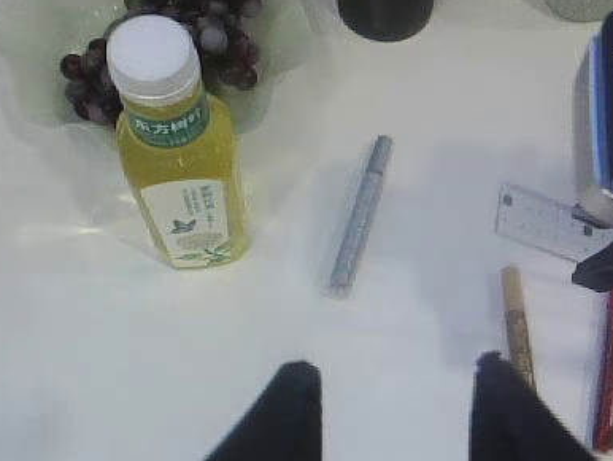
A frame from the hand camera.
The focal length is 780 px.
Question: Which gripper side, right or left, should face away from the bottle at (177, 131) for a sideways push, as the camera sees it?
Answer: Right

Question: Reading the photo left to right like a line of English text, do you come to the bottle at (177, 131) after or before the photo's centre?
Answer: Before

